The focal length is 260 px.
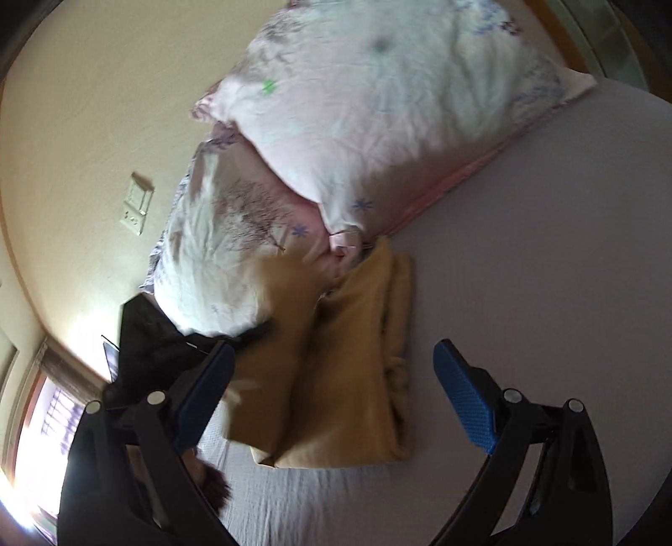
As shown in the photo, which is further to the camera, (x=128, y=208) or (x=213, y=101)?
(x=128, y=208)

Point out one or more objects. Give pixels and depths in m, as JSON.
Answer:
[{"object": "bed", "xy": [546, 273], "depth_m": 0.146}, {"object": "pillows", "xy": [378, 117], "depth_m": 0.241}]

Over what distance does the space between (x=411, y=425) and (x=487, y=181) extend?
27.5 centimetres

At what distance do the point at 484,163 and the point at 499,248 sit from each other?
0.146m

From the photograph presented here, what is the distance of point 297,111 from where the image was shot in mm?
263

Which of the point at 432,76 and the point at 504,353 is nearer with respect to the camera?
the point at 504,353

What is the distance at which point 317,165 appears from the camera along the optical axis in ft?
0.992

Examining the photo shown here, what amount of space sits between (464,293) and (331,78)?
0.262 meters

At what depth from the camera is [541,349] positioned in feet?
0.407

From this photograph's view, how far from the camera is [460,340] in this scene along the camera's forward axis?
0.188 metres

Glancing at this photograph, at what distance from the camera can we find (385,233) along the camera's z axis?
378mm

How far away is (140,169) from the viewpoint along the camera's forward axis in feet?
1.515

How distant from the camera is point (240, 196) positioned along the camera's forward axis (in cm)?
37.8

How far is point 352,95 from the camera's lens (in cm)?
23.0

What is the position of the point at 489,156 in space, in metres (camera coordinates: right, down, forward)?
(0.201, -0.153, 0.263)

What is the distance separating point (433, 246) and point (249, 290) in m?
0.314

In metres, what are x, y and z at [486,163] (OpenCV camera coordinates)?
(0.198, -0.146, 0.270)

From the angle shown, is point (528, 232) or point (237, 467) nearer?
point (528, 232)
